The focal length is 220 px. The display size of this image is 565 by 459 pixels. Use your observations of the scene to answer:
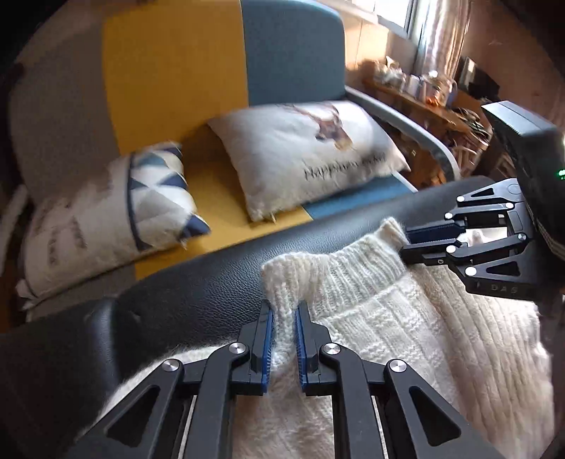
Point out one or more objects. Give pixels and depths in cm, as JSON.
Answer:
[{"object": "white knit sweater", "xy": [388, 317], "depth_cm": 13.0}]

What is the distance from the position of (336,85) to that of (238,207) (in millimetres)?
552

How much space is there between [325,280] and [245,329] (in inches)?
2.67

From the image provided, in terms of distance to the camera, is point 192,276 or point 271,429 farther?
point 192,276

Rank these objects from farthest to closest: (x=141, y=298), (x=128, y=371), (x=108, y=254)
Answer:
(x=108, y=254)
(x=141, y=298)
(x=128, y=371)

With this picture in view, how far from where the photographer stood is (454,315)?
133 mm

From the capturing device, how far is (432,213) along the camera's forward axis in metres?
0.23

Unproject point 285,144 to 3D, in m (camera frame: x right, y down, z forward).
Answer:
(0.007, -0.221, 0.432)

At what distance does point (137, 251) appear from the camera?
315mm

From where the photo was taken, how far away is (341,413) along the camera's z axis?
0.05 metres

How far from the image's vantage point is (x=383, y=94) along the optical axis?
0.87 metres

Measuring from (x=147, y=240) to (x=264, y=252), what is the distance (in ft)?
0.84

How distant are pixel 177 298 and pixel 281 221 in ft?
1.06

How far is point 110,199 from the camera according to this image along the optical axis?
0.30m

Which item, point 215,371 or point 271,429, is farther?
point 271,429

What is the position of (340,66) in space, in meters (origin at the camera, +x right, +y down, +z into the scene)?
(0.199, -0.616, 0.529)

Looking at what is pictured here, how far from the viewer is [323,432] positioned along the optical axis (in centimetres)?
8.5

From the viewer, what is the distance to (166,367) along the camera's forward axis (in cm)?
6.2
